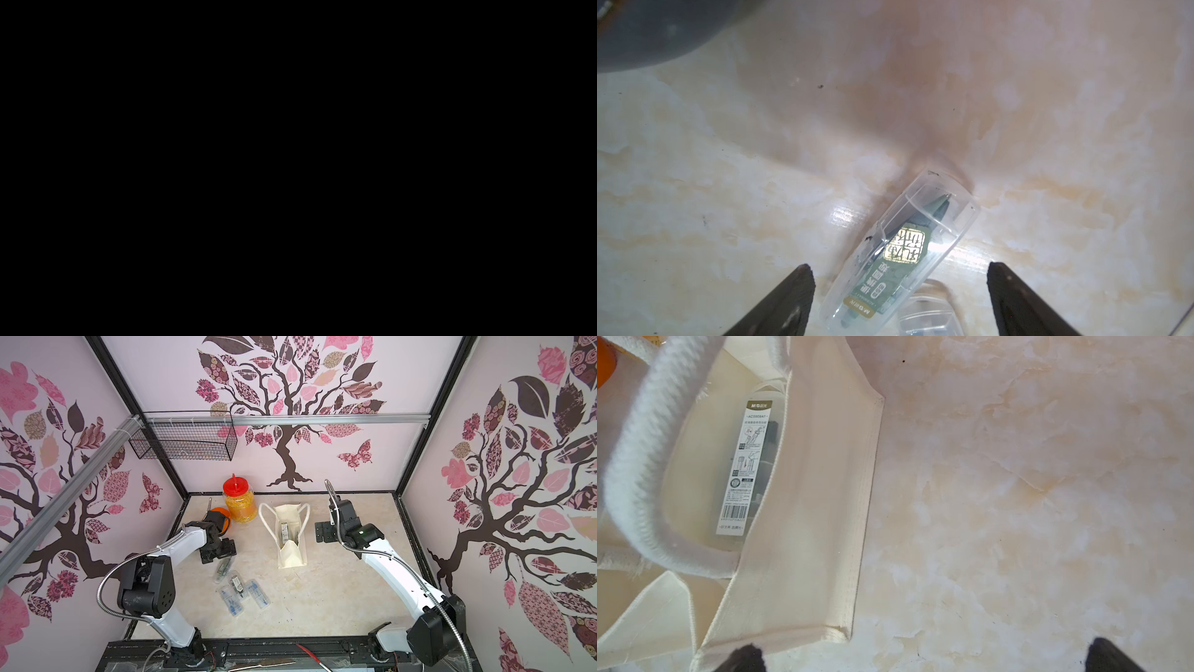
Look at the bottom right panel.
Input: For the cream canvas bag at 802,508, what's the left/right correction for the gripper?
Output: That's 9.0 cm to the left.
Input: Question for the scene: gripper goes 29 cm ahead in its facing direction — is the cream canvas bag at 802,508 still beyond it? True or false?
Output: false
